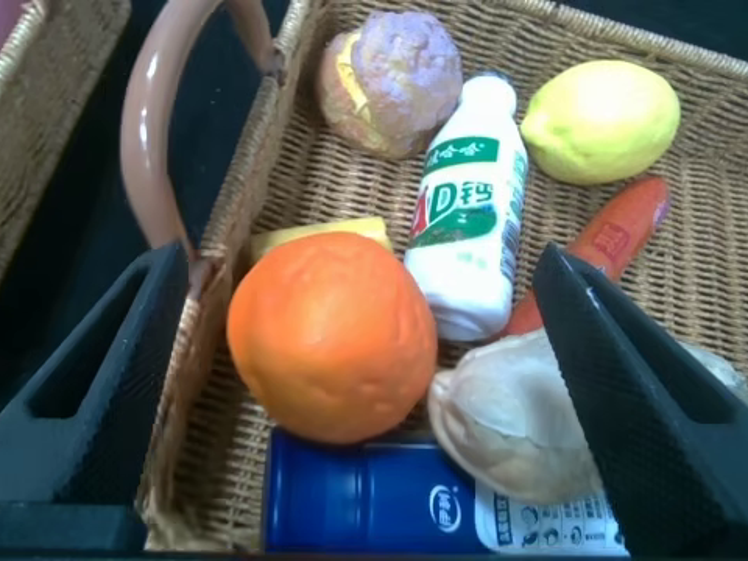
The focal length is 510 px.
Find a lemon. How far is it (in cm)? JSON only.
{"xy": [602, 120], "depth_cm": 25.6}
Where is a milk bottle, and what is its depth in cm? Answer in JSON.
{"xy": [469, 203], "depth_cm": 23.0}
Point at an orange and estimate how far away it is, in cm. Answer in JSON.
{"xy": [329, 337], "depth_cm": 15.7}
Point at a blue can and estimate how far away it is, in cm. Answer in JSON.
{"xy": [371, 499], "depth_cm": 17.2}
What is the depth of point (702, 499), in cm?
7.1
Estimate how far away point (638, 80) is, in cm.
25.9
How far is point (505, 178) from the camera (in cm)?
23.7
